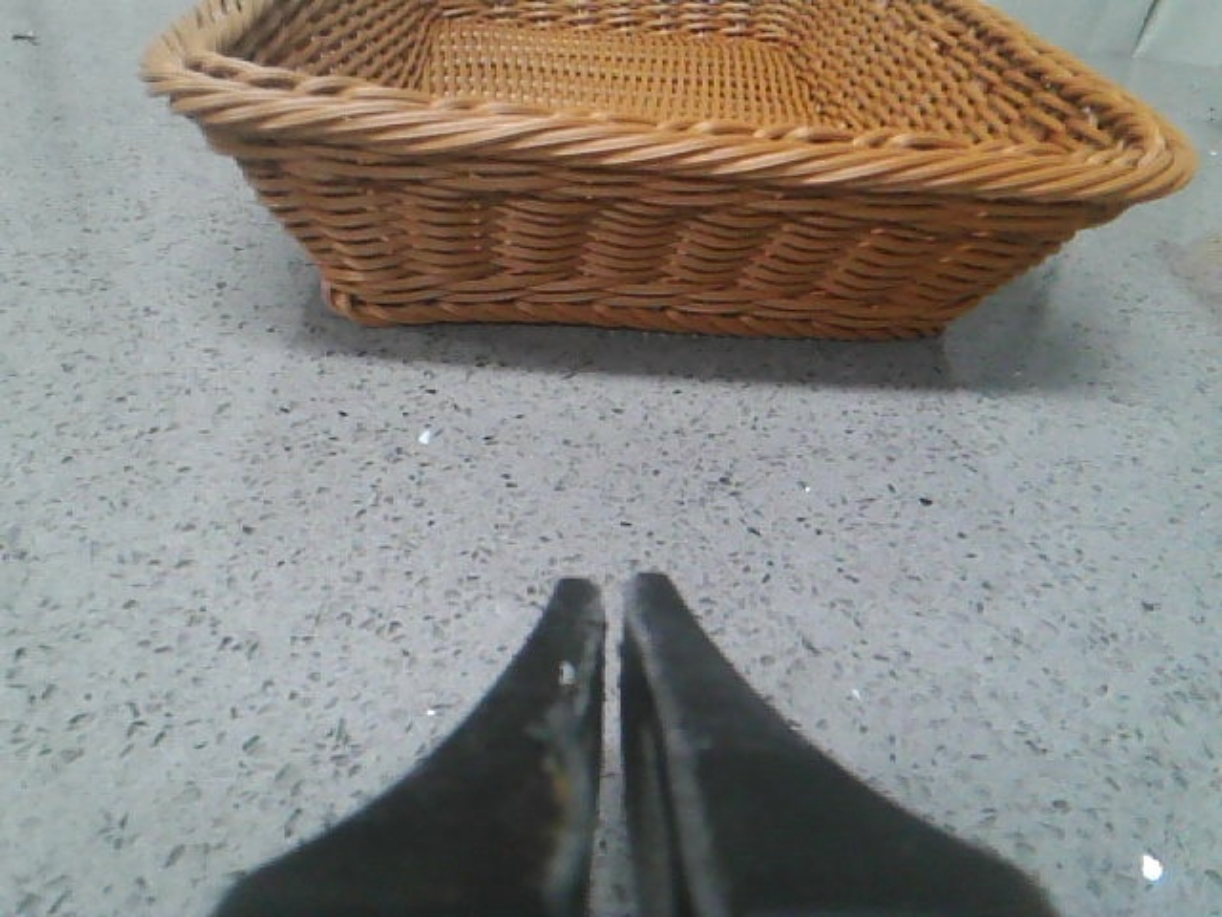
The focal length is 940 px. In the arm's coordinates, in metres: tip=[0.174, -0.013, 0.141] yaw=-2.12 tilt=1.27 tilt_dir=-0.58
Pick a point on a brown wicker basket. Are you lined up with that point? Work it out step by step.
Brown wicker basket: at (652, 232)
Where the gripper would land if lowered vertically: (575, 847)
Offset right in the image ≈ 0.011 m
Offset up in the image ≈ 0.132 m
Image right, in the arm's axes = (cos(yaw), sin(yaw)) = (cos(-2.12), sin(-2.12)) = (-0.522, -0.853)
Image up, in the arm's axes = (-sin(yaw), cos(yaw)) = (0.853, -0.522)
Move = offset right × image right + offset up × image up = 0.011 × (-0.522, -0.853) + 0.132 × (0.853, -0.522) = (0.107, -0.078) m
Target = tip + move = (0.174, -0.013) + (0.107, -0.078) = (0.281, -0.091) m
Length of the move = √(0.107² + (-0.078)²) = 0.132 m
Lined up (within 0.02 m)? 0.132 ≥ 0.02, so no
